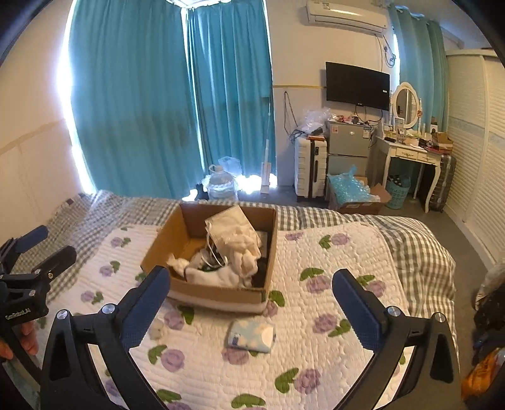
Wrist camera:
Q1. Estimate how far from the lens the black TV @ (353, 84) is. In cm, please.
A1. 144.4

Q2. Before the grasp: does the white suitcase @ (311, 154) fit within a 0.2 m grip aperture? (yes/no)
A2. No

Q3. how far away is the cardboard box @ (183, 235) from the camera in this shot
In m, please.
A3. 0.442

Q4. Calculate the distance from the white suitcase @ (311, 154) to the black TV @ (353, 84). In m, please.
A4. 0.924

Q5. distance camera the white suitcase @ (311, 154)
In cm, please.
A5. 162.5

